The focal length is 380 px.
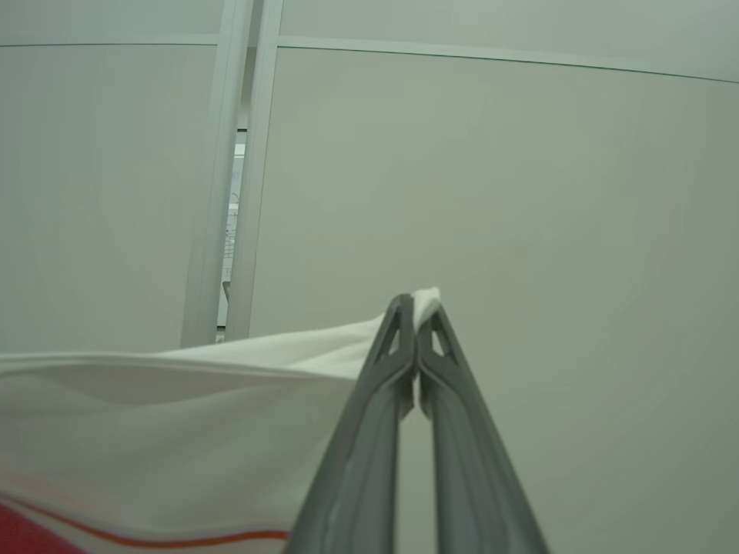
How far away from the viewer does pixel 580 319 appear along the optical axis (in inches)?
17.02

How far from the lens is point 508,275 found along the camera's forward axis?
0.441m

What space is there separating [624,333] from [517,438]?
7.02 inches

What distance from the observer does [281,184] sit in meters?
0.471

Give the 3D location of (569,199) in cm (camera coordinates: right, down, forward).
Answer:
(24.2, -9.4, 44.0)

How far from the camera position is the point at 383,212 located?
460 millimetres

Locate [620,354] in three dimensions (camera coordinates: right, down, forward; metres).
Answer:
(0.299, 0.092, 0.427)

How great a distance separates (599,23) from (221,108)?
0.487 meters

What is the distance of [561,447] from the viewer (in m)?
0.427

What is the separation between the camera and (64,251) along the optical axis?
1.668ft

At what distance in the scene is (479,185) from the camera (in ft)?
1.476

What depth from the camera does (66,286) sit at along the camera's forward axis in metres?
0.507

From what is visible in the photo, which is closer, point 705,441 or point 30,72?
point 705,441

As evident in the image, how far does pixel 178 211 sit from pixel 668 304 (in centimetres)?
61.1

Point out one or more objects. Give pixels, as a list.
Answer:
- white sleeve [143, 416]

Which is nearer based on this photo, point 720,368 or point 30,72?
point 720,368

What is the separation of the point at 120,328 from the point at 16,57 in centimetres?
40.2
